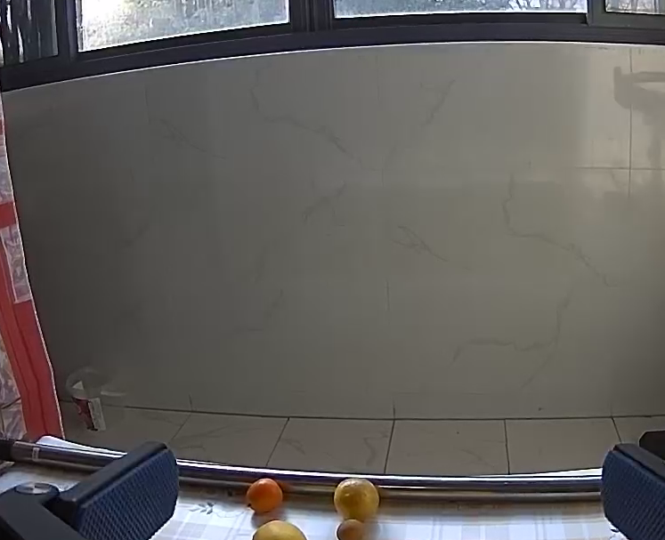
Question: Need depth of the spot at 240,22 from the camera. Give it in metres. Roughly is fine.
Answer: About 1.69m.

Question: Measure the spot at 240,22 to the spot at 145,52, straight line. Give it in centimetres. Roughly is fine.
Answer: About 27cm.

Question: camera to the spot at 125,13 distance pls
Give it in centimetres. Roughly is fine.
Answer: About 175cm.

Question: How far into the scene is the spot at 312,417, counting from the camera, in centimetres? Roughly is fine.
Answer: About 181cm.

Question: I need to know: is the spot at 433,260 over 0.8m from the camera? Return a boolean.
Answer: True

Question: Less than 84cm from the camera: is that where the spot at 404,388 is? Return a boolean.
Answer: False

